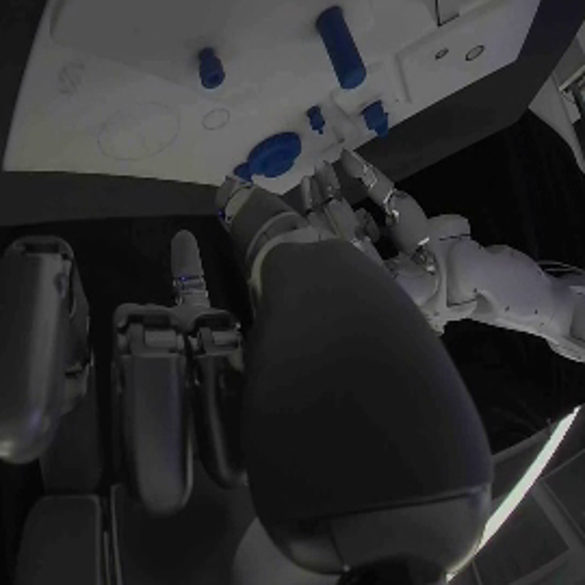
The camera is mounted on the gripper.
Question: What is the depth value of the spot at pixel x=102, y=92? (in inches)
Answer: That's 5 inches.

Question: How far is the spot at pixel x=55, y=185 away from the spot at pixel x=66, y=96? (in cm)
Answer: The distance is about 9 centimetres.

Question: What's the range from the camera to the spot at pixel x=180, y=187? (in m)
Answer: Depth: 0.30 metres.

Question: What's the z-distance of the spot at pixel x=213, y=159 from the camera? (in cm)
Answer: It's about 27 centimetres away.

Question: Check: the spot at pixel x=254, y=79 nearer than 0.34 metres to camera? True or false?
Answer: True.

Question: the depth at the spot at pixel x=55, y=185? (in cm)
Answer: About 18 centimetres.

